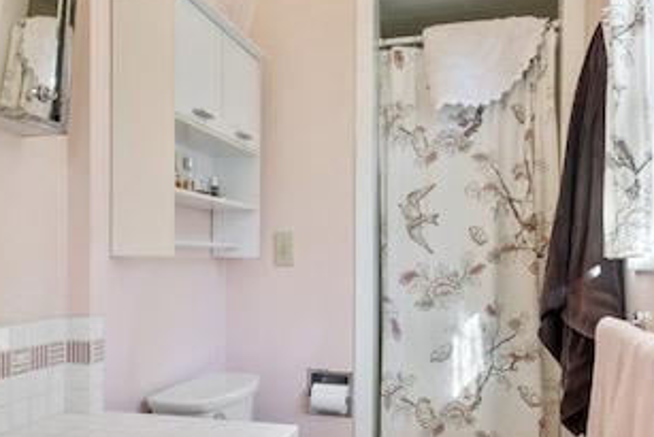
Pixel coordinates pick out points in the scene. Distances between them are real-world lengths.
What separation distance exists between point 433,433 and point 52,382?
1.27 meters

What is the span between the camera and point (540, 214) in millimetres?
1979

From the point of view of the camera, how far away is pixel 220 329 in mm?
2125

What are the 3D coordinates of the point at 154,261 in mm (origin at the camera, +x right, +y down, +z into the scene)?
(-518, 133, 1713)

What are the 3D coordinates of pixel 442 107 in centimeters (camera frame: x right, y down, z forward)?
(40, -38, 212)

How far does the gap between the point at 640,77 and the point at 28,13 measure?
1.32m

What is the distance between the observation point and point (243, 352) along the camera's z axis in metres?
2.12

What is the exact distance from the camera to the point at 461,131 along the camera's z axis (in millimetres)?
2101

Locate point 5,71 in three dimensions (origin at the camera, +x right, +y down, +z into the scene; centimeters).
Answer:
(-65, -29, 118)

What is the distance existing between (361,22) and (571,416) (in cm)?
146

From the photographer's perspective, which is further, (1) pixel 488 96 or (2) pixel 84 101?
(1) pixel 488 96

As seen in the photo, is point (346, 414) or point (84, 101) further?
point (346, 414)

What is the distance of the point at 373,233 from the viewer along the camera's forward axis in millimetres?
2091

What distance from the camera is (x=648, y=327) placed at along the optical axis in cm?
128

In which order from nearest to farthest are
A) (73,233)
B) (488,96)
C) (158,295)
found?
(73,233)
(158,295)
(488,96)

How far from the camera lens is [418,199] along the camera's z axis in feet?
6.91

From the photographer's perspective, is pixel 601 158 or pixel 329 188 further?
pixel 329 188

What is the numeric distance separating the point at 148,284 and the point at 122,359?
24 cm

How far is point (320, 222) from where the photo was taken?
210cm

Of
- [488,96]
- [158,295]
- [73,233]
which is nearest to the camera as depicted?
[73,233]

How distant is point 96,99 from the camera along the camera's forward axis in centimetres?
148

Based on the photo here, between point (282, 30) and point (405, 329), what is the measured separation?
119 centimetres

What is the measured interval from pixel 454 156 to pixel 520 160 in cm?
22
